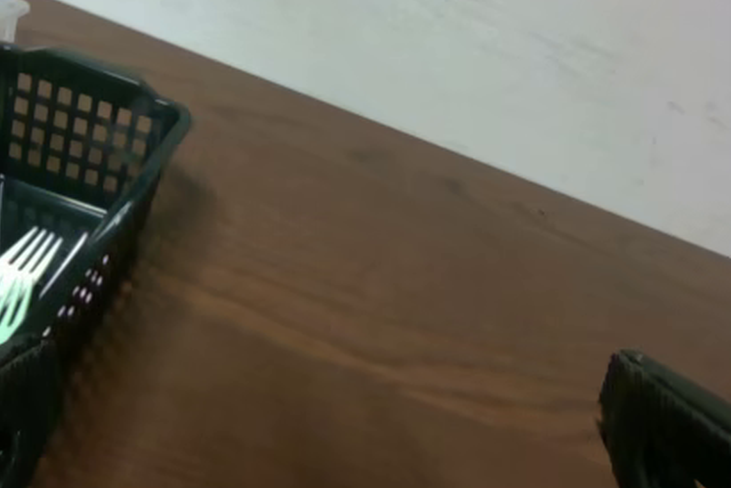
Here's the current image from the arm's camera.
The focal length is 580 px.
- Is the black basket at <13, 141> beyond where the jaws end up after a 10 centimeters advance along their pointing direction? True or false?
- True
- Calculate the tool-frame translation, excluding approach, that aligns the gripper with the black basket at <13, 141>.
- 183 millimeters left, then 49 millimeters down.
